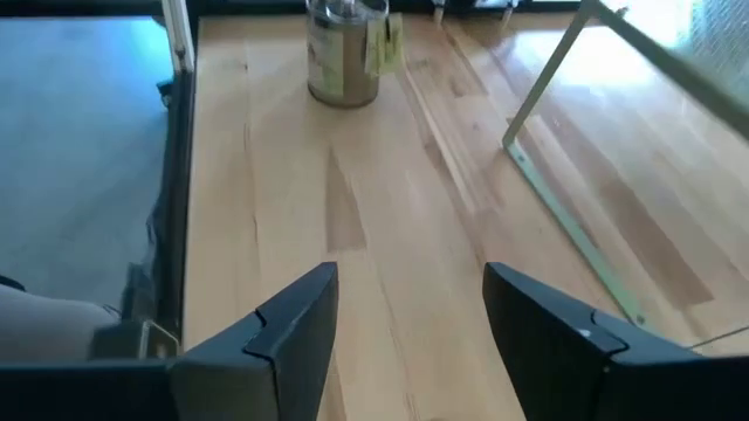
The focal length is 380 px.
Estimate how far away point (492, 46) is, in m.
0.501
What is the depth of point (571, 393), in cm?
6.7
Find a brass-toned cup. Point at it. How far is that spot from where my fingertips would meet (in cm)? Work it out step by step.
Where the fingertips would meet: at (419, 275), depth ~ 10.9 cm
Brass-toned cup: at (345, 53), depth ~ 34.4 cm
Forward = object depth - fingertip depth = 34.4 - 10.9 = 23.5 cm
Right of the fingertips ~ -4.4 cm
Down from the fingertips ~ -16.2 cm
Total distance = sqrt(forward**2 + right**2 + down**2) = sqrt(23.5**2 + (-4.4)**2 + (-16.2)**2) = 28.9 cm
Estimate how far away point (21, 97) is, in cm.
146.0
